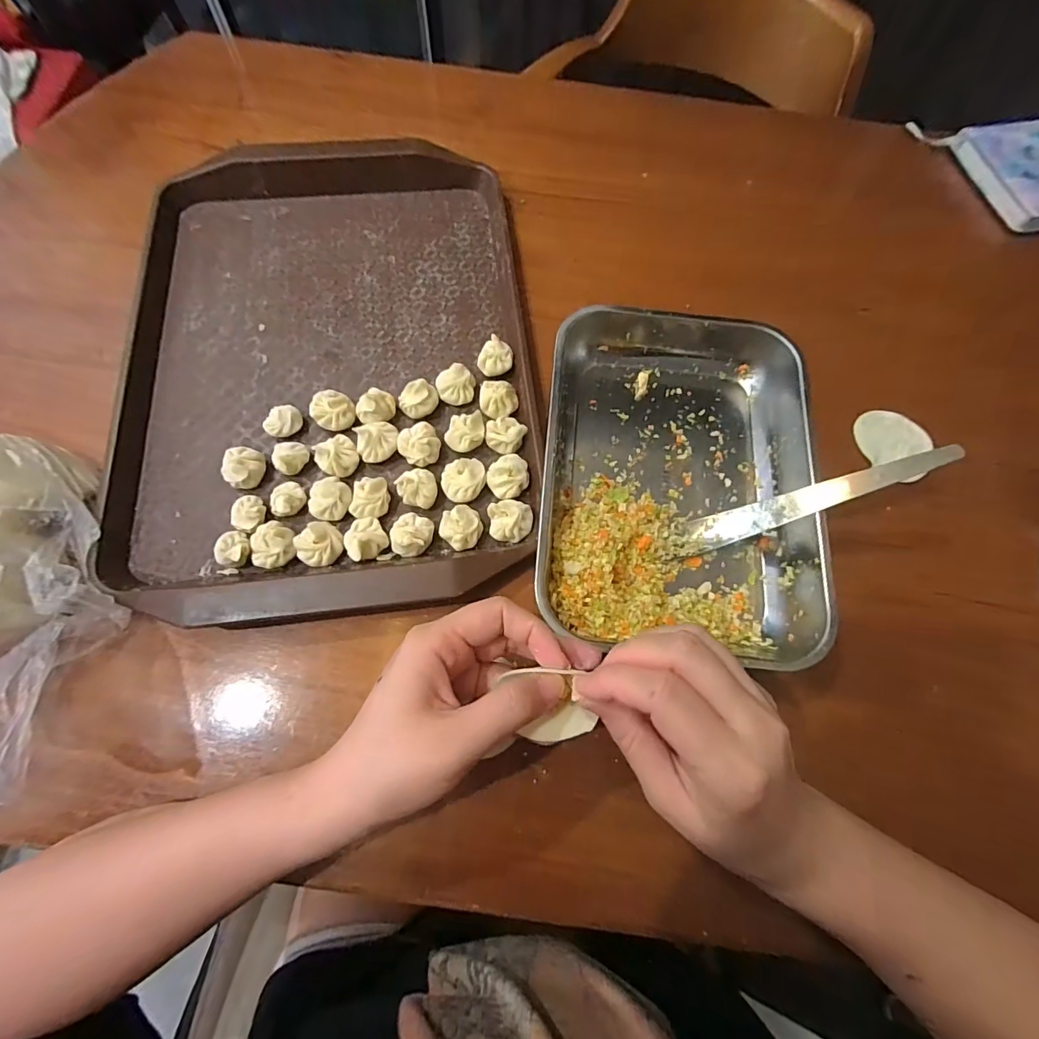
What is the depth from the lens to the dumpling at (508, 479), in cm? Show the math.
Opposite edges: (509, 454), (509, 499)
Physical span across the view ≈ 3.2 cm
Span in the image = 499 − 454 = 45 px
Focal length ≈ 470 px
Distance = focal length × physical span / span in the image = 470 × 3.2 / 45 = 33.4 cm
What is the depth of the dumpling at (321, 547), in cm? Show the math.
Opposite edges: (293, 544), (343, 544)
Physical span across the view ≈ 3.3 cm
Span in the image = 343 − 293 = 50 px
Distance = focal length × physical span / span in the image = 470 × 3.3 / 50 = 31.0 cm
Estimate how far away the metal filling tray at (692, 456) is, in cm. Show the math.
Opposite edges: (752, 322), (752, 669)
Physical span across the view ≈ 24.9 cm
Span in the image = 669 − 322 = 347 px
Distance = focal length × physical span / span in the image = 470 × 24.9 / 347 = 33.7 cm
